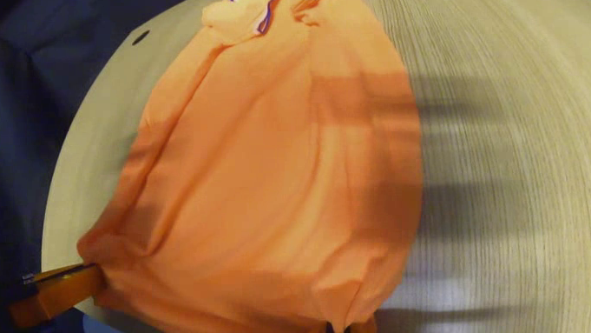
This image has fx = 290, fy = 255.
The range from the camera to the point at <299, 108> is 21.2 cm.
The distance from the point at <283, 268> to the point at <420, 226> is 8.9 cm.
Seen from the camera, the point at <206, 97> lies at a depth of 25.7 cm.
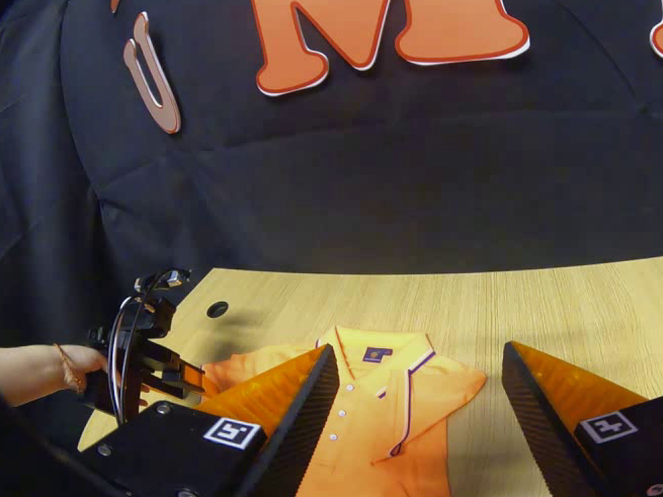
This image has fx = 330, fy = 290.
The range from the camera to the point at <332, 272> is 66.4 cm.
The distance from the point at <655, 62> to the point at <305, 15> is 43.8 cm.
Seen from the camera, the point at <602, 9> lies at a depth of 15.4 cm.
